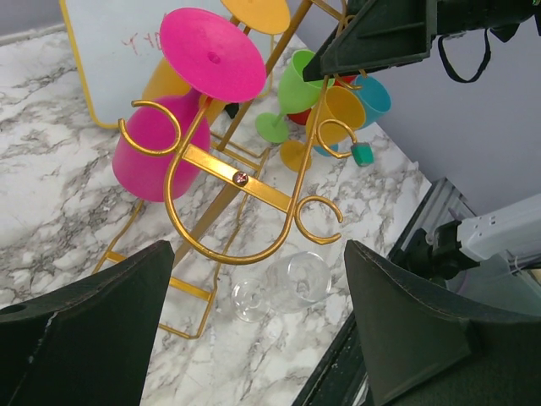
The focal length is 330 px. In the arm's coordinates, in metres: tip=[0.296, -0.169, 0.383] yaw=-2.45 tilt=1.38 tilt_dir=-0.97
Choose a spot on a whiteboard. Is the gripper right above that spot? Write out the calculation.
Whiteboard: pixel (101, 59)
Spot straight below the gripper: (155, 338)
Offset right in the image ~ -0.143 m
Offset up in the image ~ 0.344 m
Image right, in the arm's axes = (cos(yaw), sin(yaw)) = (cos(-2.45), sin(-2.45)) = (-0.770, -0.638)
Image up, in the arm's axes = (-sin(yaw), cos(yaw)) = (0.638, -0.770)
Move = offset right * image right + offset up * image up = -0.143 * (-0.770, -0.638) + 0.344 * (0.638, -0.770) = (0.330, -0.174) m
Goal = tip + move = (0.296, -0.169) + (0.330, -0.174) = (0.626, -0.343) m
Distance to move = sqrt(0.330**2 + (-0.174)**2) = 0.373 m
Lined up (within 0.02 m)? 0.373 >= 0.02, so no
